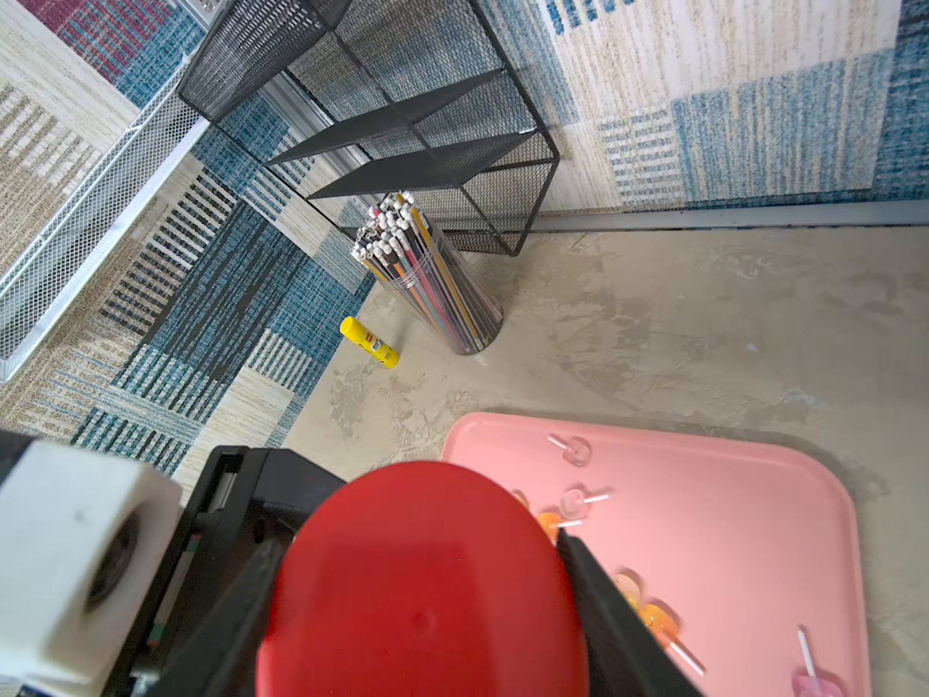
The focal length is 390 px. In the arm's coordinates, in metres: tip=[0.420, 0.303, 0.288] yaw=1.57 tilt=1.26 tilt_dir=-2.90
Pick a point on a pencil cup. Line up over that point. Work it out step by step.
Pencil cup: pixel (435, 284)
Where the gripper would land: (422, 568)
Gap right in the image ≈ -0.088 m (measured parallel to the ground, though from here the point appears right of the landing spot)
Gap up in the image ≈ 0.293 m
Image right, in the arm's axes = (cos(yaw), sin(yaw)) = (cos(1.57), sin(1.57)) = (0.001, 1.000)
Image up, in the arm's axes = (-sin(yaw), cos(yaw)) = (-1.000, 0.001)
Move = gap right × image right + gap up × image up = -0.088 × (0.001, 1.000) + 0.293 × (-1.000, 0.001) = (-0.293, -0.088) m
Target = tip + move = (0.420, 0.303) + (-0.293, -0.088) = (0.127, 0.215) m
Length of the move = √((-0.293)² + (-0.088)²) = 0.306 m
Lined up before moving (within 0.02 m)? 0.306 ≥ 0.02, so no
